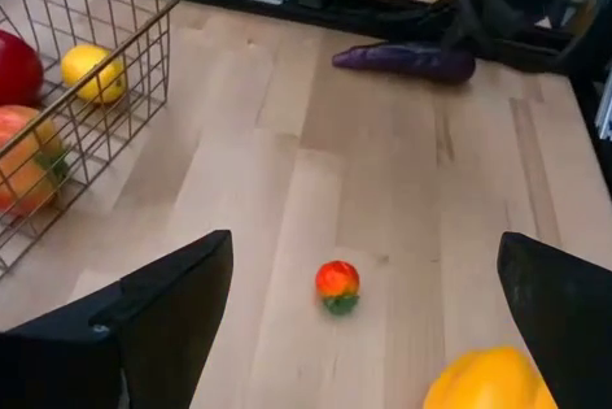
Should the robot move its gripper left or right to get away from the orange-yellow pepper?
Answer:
left
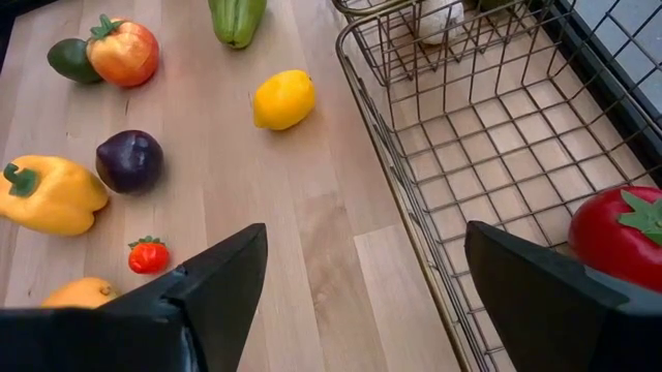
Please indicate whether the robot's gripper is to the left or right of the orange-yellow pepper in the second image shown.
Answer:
right
